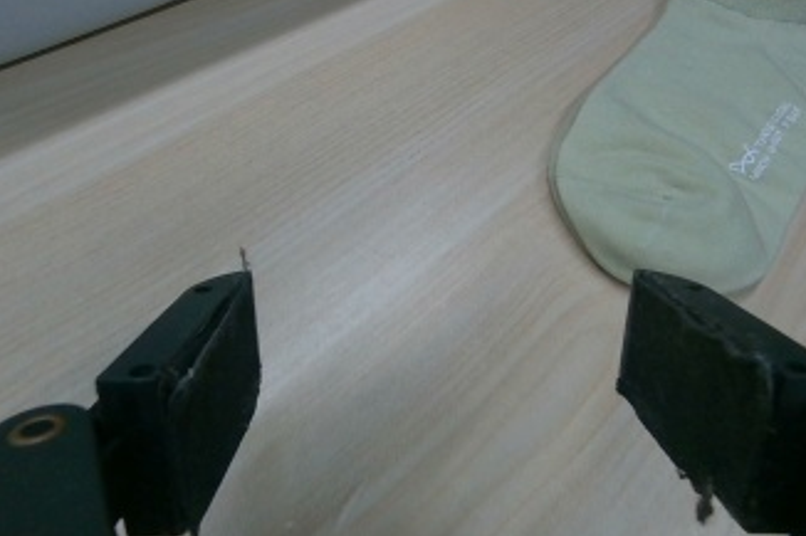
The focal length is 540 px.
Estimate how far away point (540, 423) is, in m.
0.135
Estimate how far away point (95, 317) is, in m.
0.130
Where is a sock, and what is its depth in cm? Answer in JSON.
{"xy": [715, 154], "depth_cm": 19.5}
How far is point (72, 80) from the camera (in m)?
0.164
